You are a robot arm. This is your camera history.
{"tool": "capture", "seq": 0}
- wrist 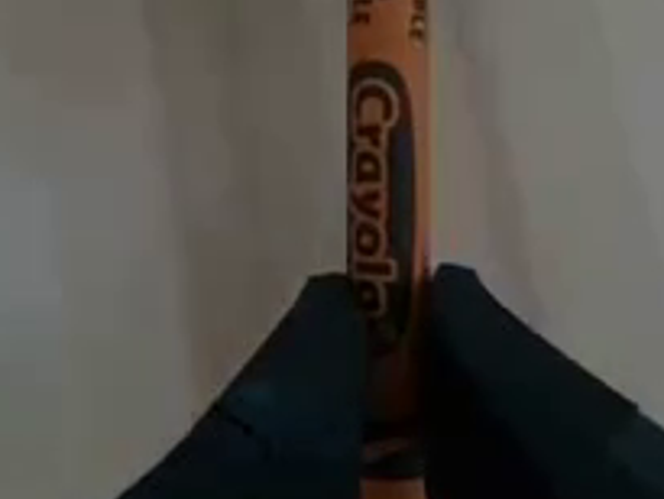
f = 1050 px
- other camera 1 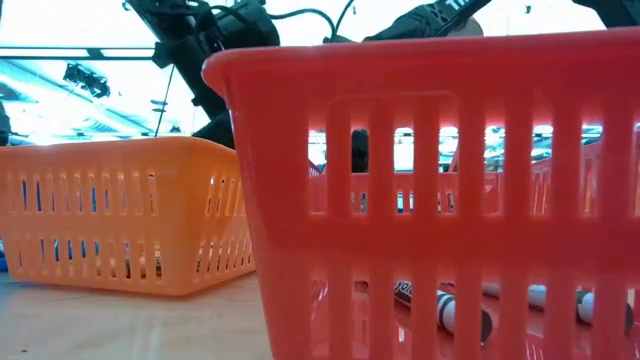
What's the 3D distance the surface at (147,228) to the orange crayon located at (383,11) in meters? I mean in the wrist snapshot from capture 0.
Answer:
0.072 m
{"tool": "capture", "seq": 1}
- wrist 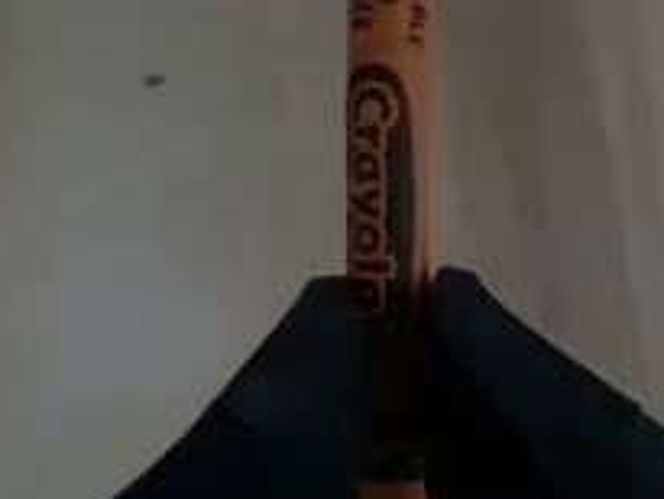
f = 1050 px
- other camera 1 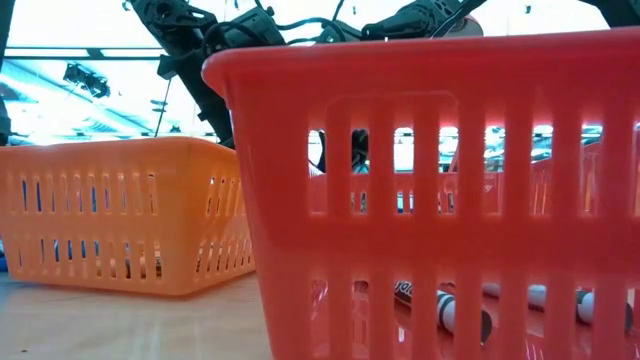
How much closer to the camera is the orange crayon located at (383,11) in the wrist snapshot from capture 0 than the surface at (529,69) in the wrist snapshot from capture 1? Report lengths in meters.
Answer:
0.078 m
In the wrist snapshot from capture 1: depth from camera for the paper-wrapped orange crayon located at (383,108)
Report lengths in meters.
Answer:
0.103 m
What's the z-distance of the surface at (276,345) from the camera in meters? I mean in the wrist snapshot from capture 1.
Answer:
0.090 m
